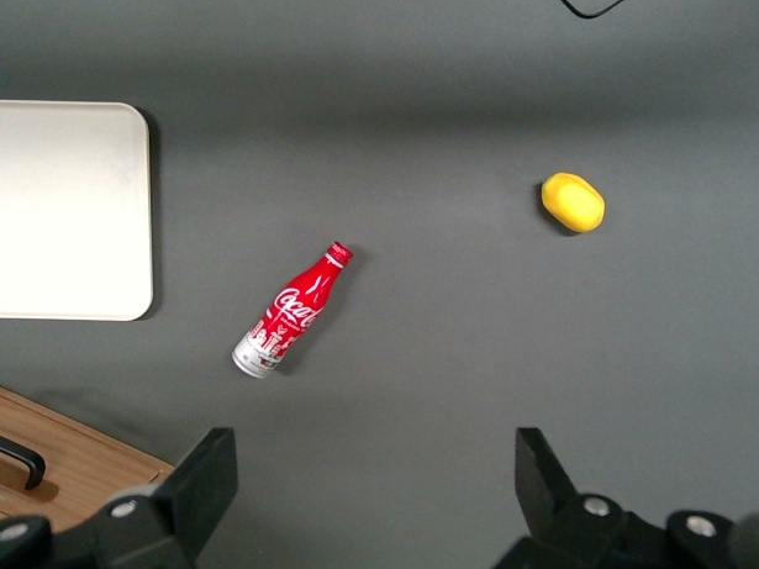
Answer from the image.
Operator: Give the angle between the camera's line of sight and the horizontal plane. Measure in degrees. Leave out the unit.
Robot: 83
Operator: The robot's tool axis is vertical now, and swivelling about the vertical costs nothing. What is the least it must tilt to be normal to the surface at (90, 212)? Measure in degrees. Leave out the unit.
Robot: 0
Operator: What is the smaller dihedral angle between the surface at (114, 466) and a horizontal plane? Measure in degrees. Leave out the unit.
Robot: 89
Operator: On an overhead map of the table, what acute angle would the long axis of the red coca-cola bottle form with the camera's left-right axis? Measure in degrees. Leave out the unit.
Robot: 50
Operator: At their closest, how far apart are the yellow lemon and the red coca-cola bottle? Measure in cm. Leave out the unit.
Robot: 23.8
